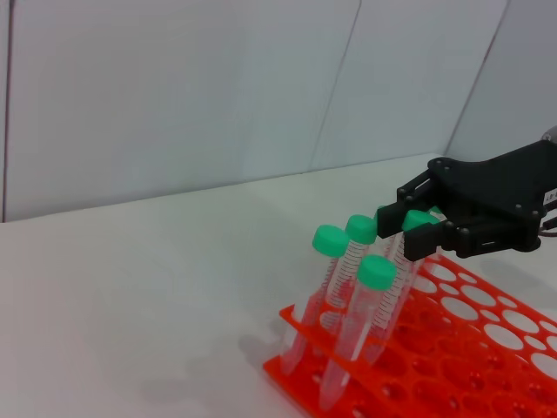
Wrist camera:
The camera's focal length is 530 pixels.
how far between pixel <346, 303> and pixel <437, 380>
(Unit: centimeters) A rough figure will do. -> That's roughly 8 cm.
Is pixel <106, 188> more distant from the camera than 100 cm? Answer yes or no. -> No.
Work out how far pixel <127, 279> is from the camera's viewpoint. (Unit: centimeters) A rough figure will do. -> Maybe 42 cm.
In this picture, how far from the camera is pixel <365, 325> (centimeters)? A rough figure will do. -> It's roughly 32 cm from the lens.
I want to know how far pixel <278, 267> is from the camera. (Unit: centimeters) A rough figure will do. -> About 50 cm from the camera.
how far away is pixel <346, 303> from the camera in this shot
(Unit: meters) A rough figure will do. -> 0.37 m.
